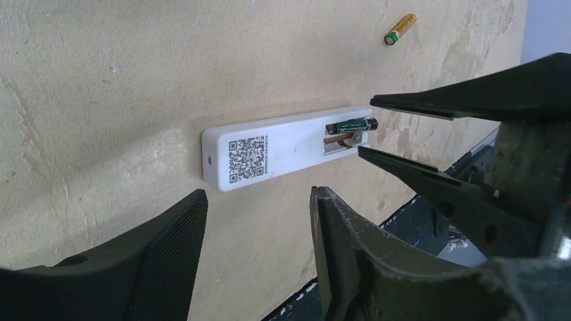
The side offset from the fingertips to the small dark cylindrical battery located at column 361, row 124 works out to 7.2 centimeters to the right.
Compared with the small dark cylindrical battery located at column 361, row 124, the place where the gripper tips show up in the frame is lower.
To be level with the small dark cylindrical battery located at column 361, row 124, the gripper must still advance 10.3 centimeters.
